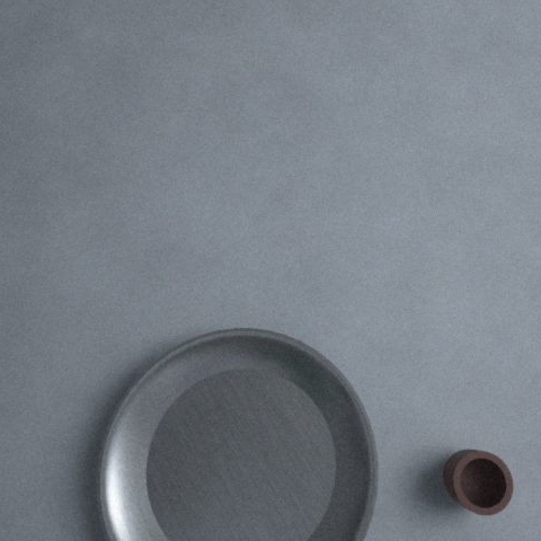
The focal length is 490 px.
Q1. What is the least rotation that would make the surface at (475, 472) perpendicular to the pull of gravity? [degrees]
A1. 0 degrees

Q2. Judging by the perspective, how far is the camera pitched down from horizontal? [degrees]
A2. 73 degrees

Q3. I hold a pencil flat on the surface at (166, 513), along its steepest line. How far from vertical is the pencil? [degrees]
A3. 90 degrees

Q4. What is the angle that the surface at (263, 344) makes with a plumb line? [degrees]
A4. 57 degrees

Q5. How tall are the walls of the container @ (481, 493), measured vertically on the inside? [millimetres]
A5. 19 millimetres

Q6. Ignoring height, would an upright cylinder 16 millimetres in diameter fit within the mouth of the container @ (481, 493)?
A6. yes

